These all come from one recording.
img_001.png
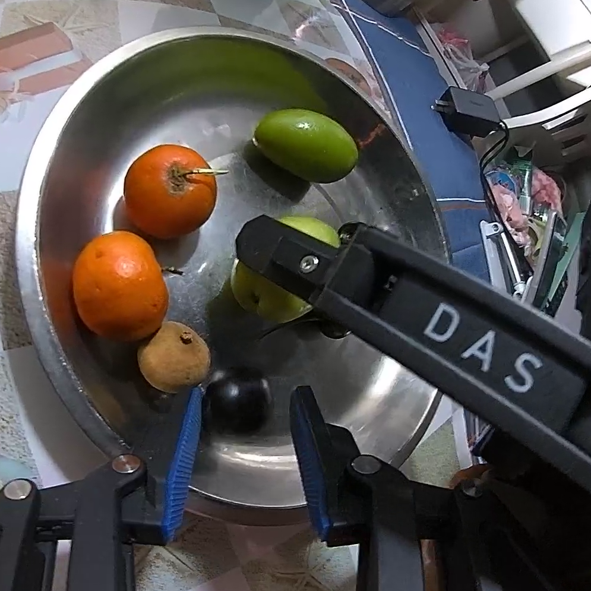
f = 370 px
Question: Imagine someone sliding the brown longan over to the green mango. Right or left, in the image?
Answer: Right.

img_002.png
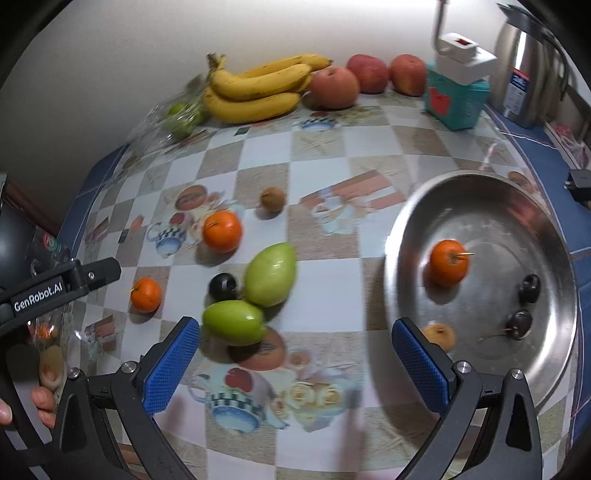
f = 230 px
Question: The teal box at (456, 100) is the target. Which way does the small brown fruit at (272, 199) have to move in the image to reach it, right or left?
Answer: Right.

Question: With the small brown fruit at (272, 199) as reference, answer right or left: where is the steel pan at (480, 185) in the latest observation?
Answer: Right.

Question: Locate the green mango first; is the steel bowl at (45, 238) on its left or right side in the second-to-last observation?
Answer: Left.

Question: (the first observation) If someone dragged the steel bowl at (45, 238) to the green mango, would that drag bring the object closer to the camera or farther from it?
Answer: Farther.

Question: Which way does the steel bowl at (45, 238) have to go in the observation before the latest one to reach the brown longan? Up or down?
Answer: Down.

